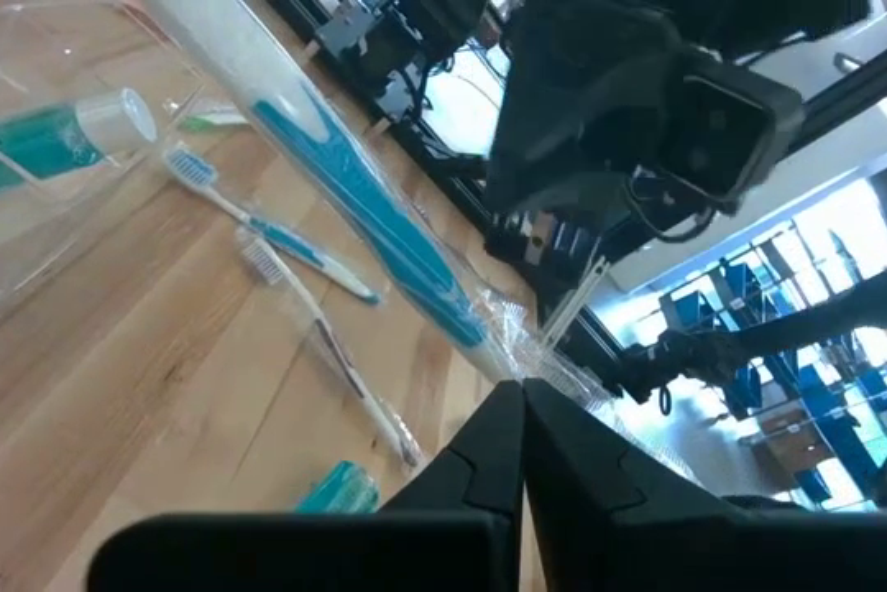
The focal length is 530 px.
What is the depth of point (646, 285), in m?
4.783
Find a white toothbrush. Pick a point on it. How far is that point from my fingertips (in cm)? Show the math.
Where the fingertips would meet: at (525, 394), depth ≈ 11.0 cm
White toothbrush: at (194, 171), depth ≈ 33.6 cm
Forward = object depth - fingertip depth = 33.6 - 11.0 = 22.6 cm
Right of the fingertips ≈ -18.9 cm
Down from the fingertips ≈ -10.1 cm
Straight-line distance = √(forward² + right² + down²) = √(22.6² + (-18.9)² + (-10.1)²) = 31.1 cm
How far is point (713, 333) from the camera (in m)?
0.807
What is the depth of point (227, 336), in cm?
30.8
